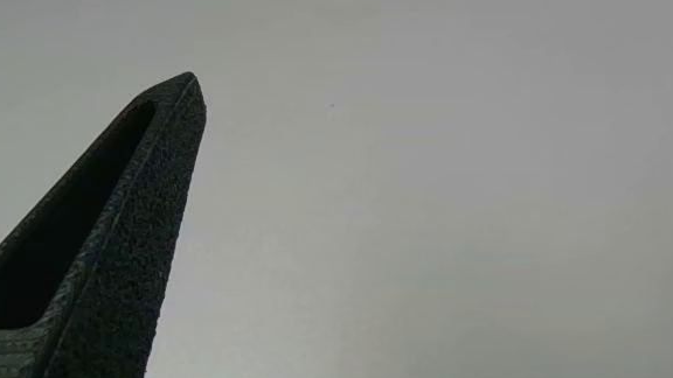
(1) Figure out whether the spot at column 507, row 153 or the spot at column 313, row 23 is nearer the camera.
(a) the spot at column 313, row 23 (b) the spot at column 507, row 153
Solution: b
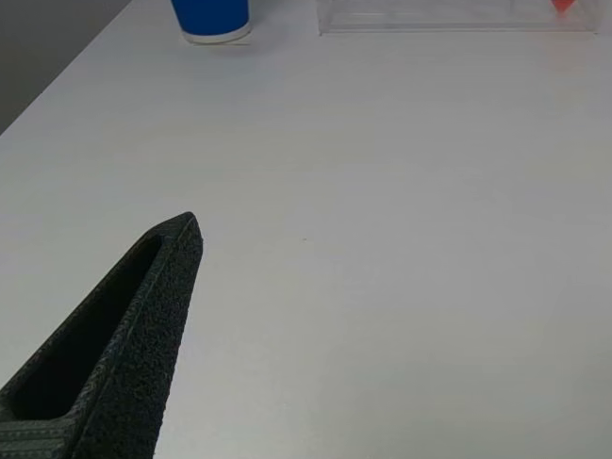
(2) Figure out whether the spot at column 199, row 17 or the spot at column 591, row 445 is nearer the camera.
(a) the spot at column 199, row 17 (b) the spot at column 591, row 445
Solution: b
